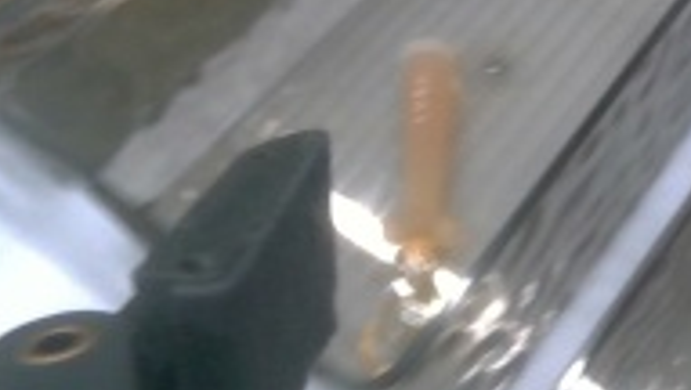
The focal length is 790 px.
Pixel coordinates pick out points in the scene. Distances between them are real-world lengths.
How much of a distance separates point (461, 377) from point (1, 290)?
0.610 ft

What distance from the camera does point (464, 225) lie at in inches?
10.43

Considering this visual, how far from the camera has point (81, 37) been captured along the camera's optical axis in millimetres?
253

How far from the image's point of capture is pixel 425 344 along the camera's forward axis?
16.8 cm

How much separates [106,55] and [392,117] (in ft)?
0.326

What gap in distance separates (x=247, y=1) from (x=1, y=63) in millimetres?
81

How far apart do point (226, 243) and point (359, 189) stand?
0.210m

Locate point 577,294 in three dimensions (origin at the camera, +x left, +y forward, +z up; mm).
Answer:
(-72, 239, -31)

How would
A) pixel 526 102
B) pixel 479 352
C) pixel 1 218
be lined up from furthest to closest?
pixel 1 218, pixel 526 102, pixel 479 352

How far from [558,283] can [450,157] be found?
2.78 inches

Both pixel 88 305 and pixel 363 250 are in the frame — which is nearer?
pixel 363 250

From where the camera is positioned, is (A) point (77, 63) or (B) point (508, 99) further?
(B) point (508, 99)

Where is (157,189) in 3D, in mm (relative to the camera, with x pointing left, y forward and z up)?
(67, 306, 3)

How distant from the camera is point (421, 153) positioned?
0.894 ft

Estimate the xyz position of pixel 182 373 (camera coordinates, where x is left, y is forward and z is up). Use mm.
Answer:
(13, 70, -15)

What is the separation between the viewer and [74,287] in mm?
300

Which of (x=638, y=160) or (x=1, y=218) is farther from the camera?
(x=1, y=218)

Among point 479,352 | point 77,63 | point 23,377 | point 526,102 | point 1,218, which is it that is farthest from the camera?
point 1,218

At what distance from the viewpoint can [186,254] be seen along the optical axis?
7.4 centimetres

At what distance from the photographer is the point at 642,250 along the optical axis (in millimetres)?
242

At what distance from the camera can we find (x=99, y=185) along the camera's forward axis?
0.220 m

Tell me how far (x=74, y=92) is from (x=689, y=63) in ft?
0.623

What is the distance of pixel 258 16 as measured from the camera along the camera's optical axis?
0.984 feet
